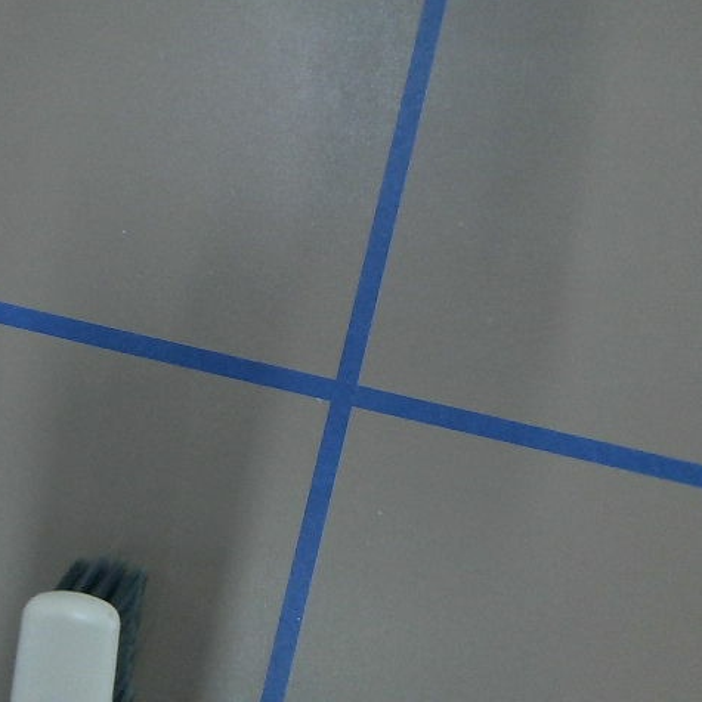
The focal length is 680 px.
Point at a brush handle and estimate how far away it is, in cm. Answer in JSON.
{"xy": [68, 636], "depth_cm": 25.4}
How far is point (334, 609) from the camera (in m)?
0.30
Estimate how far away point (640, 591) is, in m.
0.30
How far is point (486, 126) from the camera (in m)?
0.31
